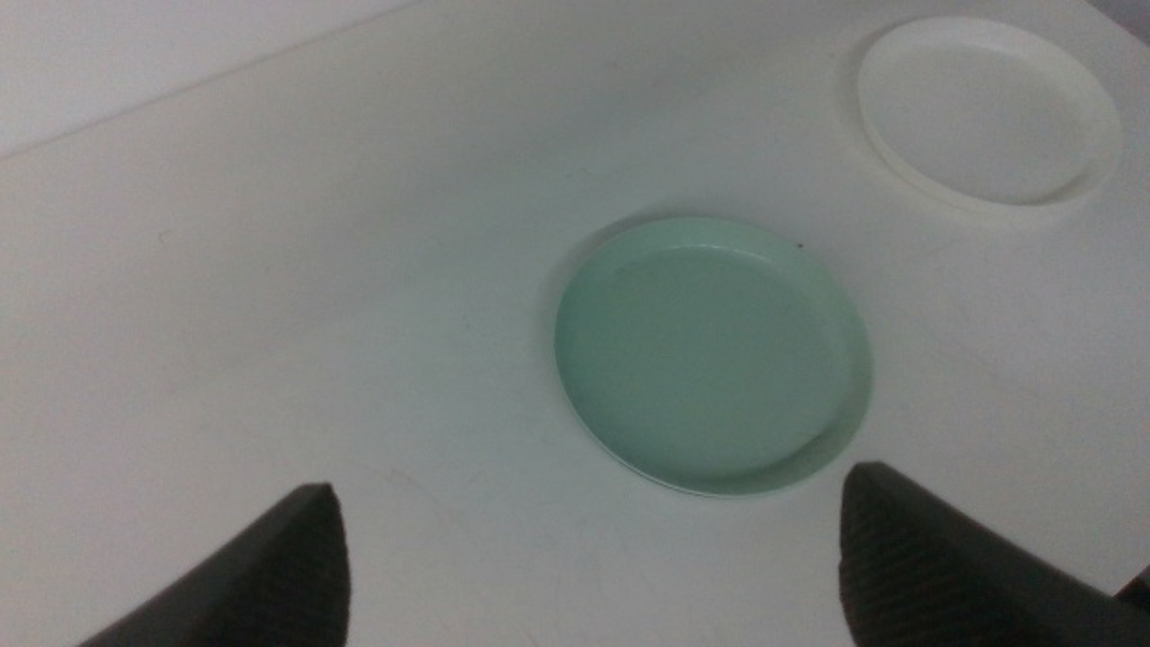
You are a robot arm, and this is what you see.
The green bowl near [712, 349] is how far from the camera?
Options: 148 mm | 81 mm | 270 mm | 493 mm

493 mm

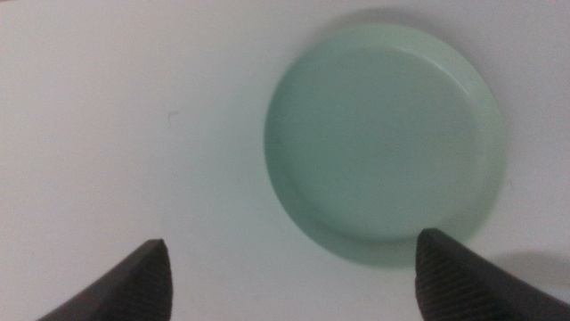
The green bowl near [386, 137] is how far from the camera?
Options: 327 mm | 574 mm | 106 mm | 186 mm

327 mm

